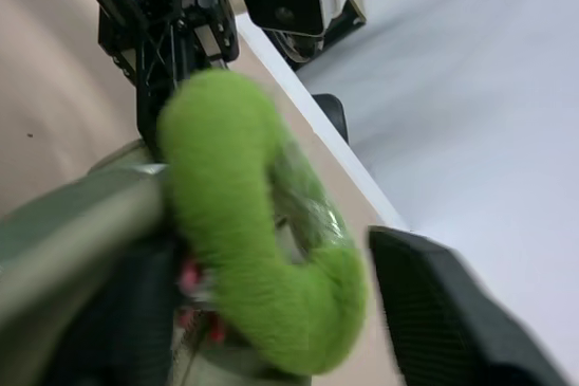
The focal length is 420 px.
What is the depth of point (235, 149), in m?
0.093
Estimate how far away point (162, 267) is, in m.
0.078
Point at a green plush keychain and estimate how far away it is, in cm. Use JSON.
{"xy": [237, 166], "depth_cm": 9.2}
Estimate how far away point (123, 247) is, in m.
0.081
